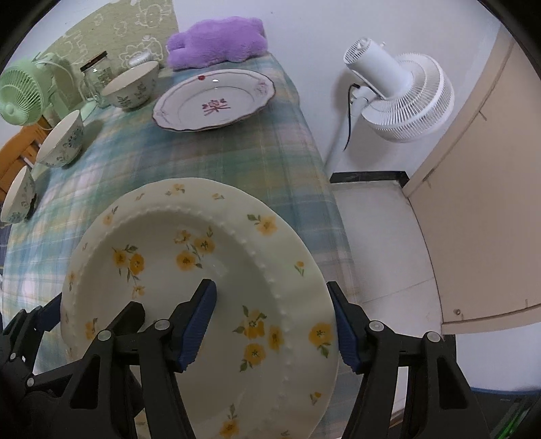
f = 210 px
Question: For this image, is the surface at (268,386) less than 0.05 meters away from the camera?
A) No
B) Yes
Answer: A

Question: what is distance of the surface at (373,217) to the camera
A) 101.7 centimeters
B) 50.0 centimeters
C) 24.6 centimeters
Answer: A

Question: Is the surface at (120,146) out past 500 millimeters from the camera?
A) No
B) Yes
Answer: A

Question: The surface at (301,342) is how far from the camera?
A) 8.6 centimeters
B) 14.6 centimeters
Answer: A

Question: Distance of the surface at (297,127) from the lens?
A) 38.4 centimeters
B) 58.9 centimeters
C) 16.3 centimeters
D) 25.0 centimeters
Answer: D

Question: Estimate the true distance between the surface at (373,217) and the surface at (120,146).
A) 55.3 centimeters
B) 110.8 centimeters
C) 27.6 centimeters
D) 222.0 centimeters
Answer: B

